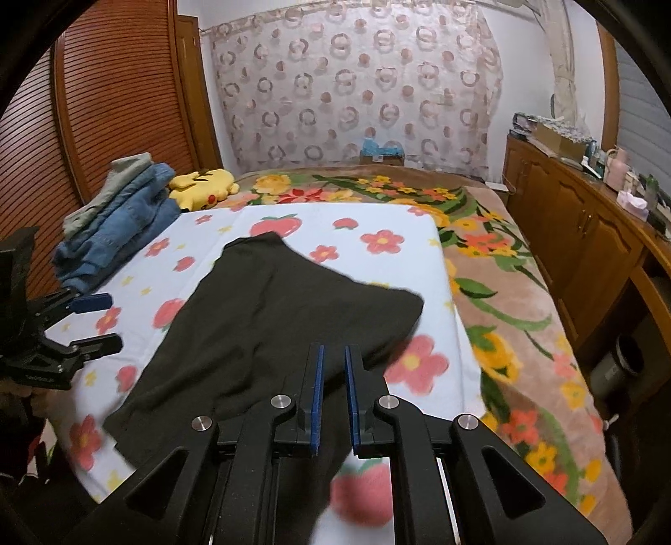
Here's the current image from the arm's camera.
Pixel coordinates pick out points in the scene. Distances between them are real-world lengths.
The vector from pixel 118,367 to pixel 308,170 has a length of 53.3 inches.
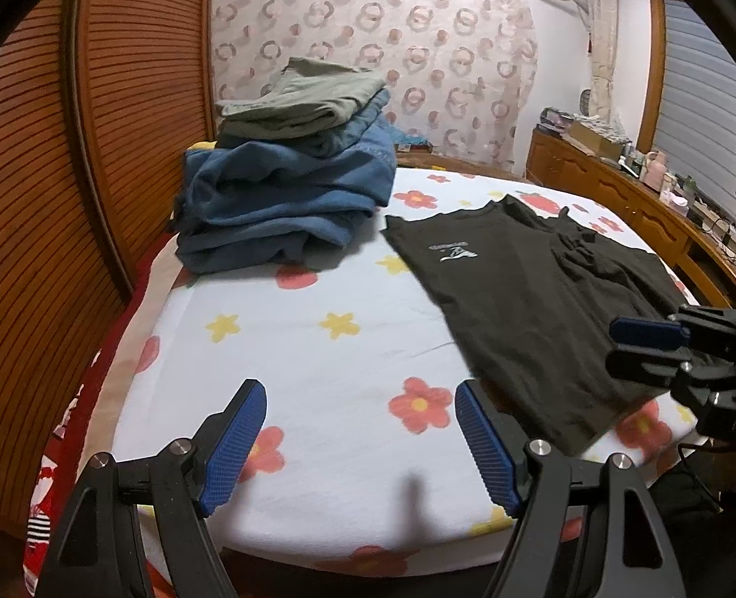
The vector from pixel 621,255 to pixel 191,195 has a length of 17.3 inches.
